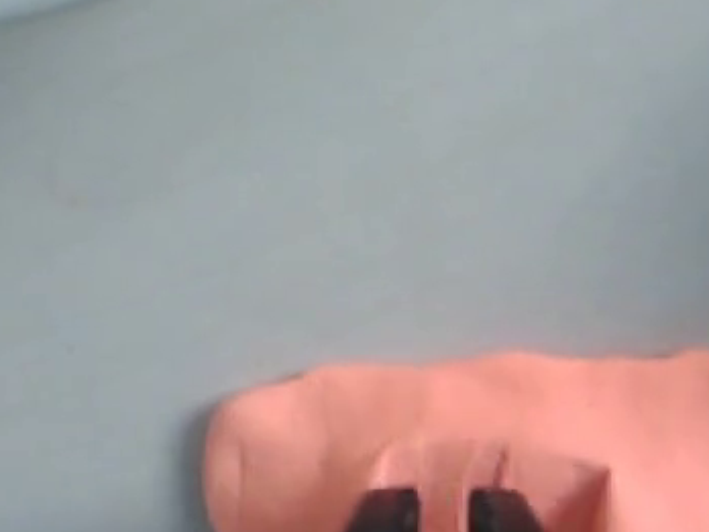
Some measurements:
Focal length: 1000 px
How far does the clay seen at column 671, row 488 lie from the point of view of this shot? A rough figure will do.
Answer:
Approximately 5 inches.
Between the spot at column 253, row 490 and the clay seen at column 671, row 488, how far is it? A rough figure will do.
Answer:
Around 2 inches.
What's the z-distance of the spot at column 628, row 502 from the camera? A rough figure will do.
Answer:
Maybe 5 inches.
